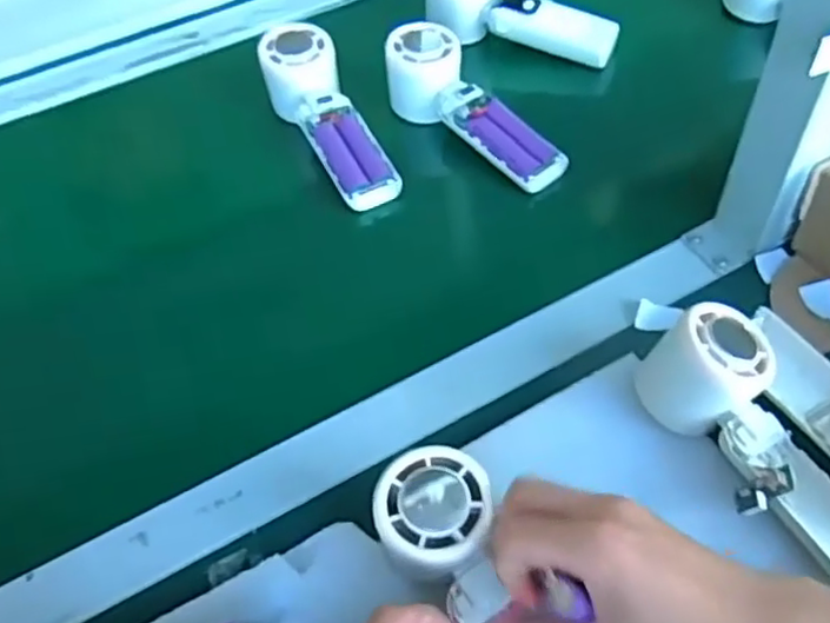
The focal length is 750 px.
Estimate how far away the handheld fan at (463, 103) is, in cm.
57.5
